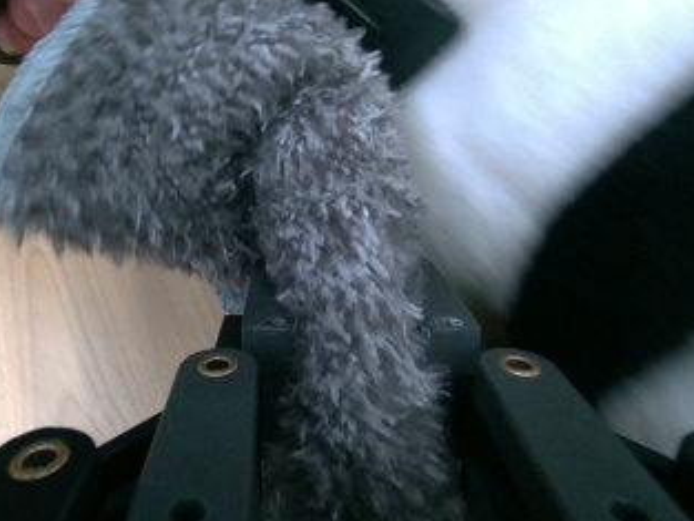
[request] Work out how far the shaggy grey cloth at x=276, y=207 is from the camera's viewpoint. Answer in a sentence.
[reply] The camera is 8.1 cm from the shaggy grey cloth at x=276, y=207.
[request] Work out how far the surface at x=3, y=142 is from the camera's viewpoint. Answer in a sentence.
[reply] I'd say 7.7 cm.
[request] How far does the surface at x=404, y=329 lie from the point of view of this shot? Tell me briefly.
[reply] Maybe 7.5 cm.
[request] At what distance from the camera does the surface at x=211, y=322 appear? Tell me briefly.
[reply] 15.9 cm or so.
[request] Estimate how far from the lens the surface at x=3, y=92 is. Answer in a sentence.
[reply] It's about 19.8 cm away.
